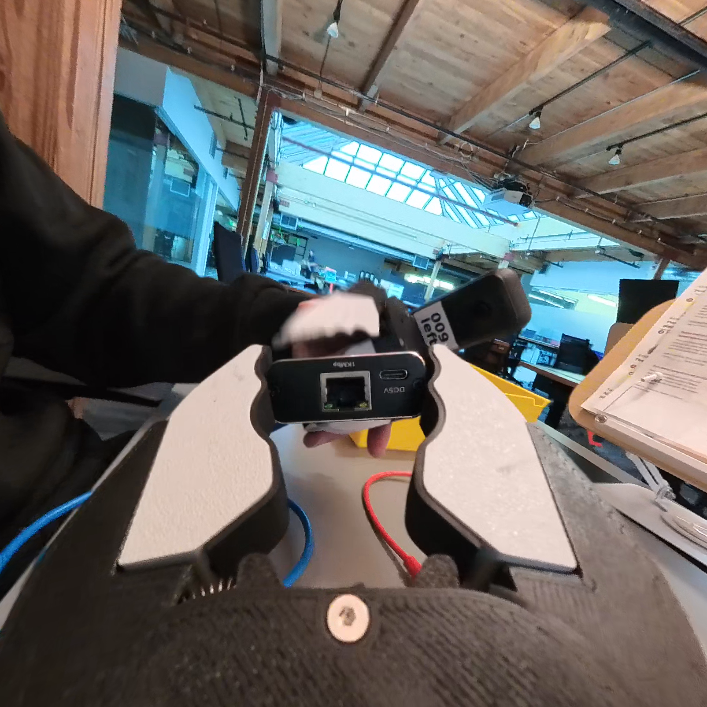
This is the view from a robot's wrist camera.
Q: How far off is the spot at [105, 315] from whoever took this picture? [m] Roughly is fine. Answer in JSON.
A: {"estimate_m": 0.33}
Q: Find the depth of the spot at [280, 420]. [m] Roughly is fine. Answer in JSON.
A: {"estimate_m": 0.12}
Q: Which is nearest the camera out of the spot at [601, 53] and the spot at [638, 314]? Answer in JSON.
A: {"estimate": "spot at [638, 314]"}
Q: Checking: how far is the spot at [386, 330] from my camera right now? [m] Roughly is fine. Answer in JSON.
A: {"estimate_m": 0.25}
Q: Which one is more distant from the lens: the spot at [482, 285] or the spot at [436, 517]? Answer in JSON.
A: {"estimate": "spot at [482, 285]"}
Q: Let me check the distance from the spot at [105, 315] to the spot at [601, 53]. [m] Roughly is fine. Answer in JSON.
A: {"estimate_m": 4.77}
